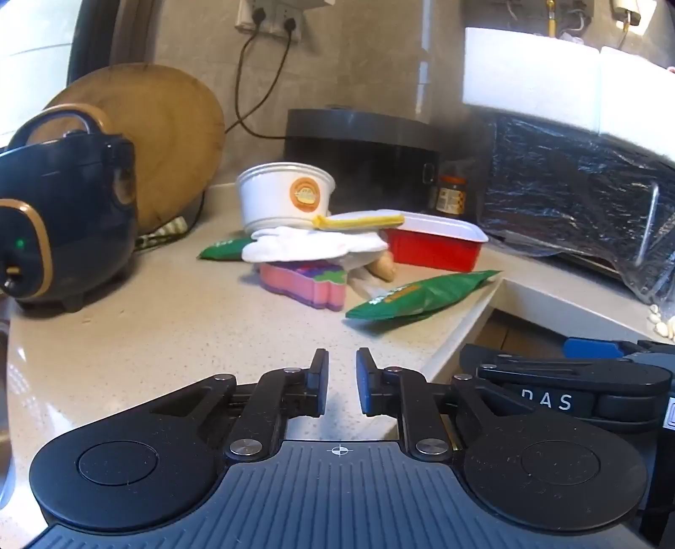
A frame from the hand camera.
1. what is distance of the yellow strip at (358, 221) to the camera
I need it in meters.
roughly 0.343m
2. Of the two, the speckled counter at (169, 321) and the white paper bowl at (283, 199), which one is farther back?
the white paper bowl
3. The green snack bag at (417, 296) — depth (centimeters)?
roughly 29.9cm
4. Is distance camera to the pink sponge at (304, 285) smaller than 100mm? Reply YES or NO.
NO
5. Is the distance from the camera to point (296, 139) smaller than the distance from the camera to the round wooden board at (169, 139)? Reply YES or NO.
NO
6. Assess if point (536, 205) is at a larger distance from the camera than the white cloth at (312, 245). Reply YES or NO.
YES
